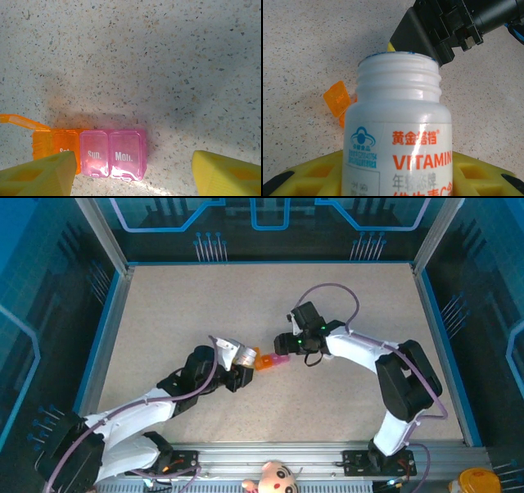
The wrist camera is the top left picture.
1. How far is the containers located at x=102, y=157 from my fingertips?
Around 51mm to the containers located at x=102, y=157.
